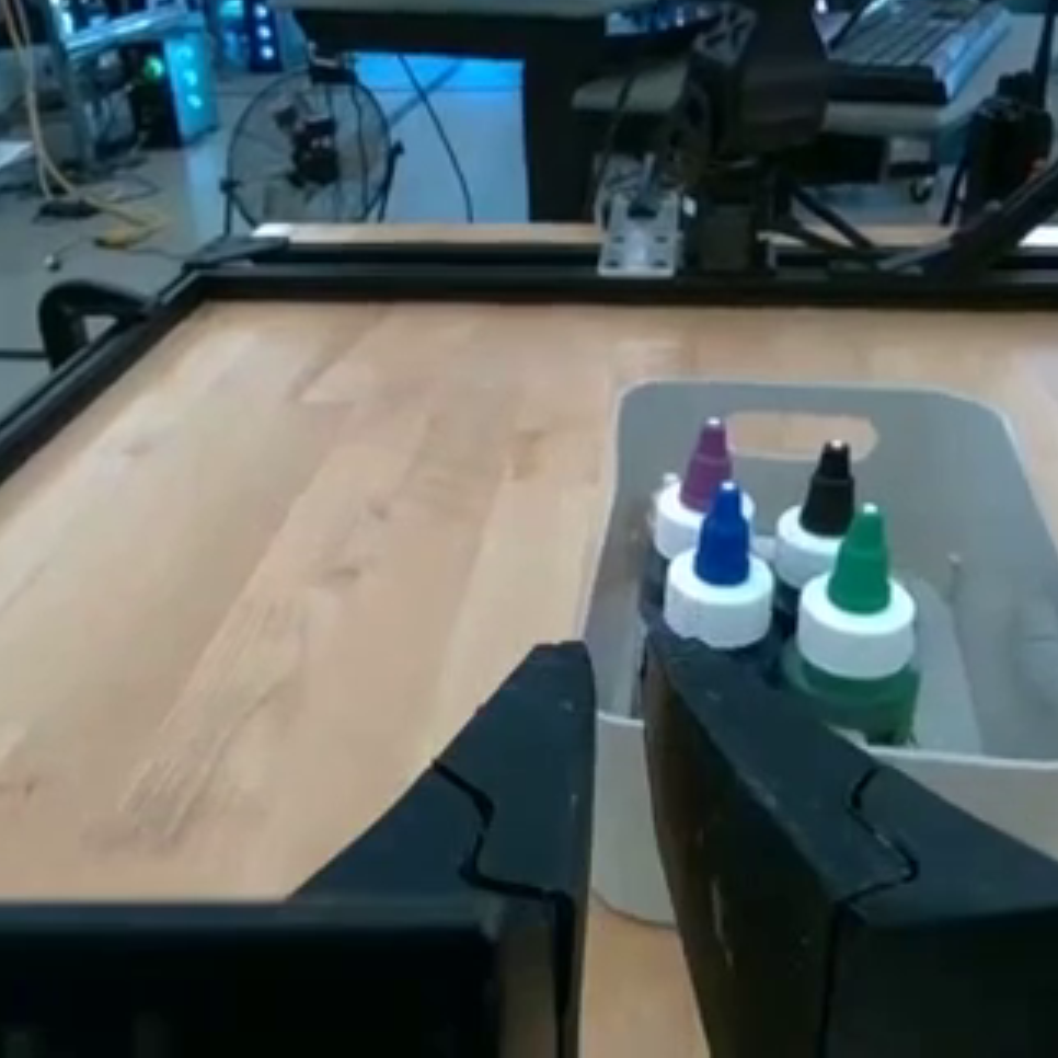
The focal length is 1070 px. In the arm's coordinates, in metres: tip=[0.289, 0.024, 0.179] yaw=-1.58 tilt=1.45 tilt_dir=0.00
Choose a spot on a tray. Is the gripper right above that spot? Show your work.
Tray: pixel (1033, 701)
Spot straight below the gripper: below the picture
Gap right in the picture ≈ 0.137 m
Gap up in the picture ≈ 0.156 m
Picture right, in the arm's axes = (cos(yaw), sin(yaw)) = (cos(-1.58), sin(-1.58)) = (-0.009, -1.000)
Picture up, in the arm's axes = (-sin(yaw), cos(yaw)) = (1.000, -0.009)
Move = gap right × picture right + gap up × picture up = 0.137 × (-0.009, -1.000) + 0.156 × (1.000, -0.009) = (0.155, -0.138) m
Target = tip + move = (0.289, 0.024) + (0.155, -0.138) = (0.444, -0.114) m
Distance to move = √(0.155² + (-0.138)²) = 0.208 m
Lined up (within 0.02 m)? 0.208 ≥ 0.02, so no
